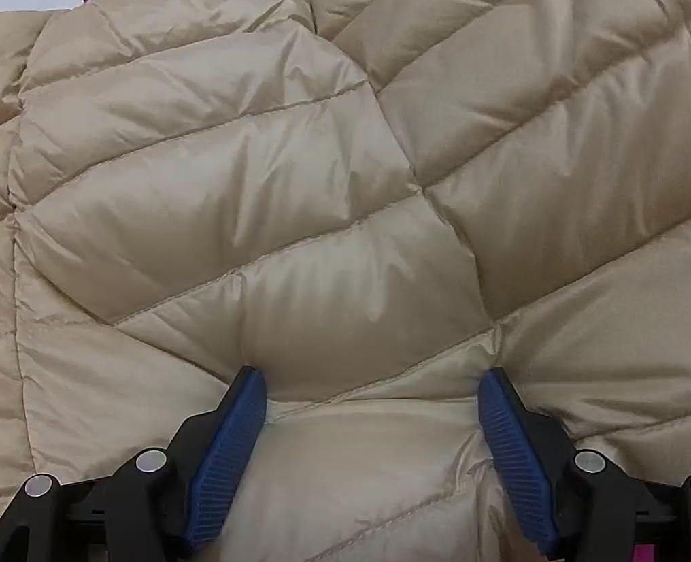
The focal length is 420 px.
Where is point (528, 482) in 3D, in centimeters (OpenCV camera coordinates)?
(3.6, 4.1, 7.2)

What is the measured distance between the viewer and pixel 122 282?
112 millimetres

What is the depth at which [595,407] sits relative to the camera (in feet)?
0.27

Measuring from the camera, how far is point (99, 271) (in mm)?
110

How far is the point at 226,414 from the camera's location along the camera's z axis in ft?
0.30

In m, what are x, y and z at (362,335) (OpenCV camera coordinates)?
(0.005, 0.015, 0.117)

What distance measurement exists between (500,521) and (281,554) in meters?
0.05

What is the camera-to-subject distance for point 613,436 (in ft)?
0.25

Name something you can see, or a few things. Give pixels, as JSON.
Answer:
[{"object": "beige quilted jacket", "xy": [251, 215]}]

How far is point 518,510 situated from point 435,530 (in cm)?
2.1

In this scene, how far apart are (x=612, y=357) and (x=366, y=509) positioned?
0.219 ft

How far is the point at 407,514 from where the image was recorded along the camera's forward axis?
8.6 cm

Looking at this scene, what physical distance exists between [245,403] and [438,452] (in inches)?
1.95

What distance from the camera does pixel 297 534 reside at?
0.265 ft

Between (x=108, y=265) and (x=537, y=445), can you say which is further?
(x=108, y=265)

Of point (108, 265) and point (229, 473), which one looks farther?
point (108, 265)

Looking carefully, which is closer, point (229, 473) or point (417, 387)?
point (229, 473)

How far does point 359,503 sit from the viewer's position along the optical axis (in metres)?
0.09
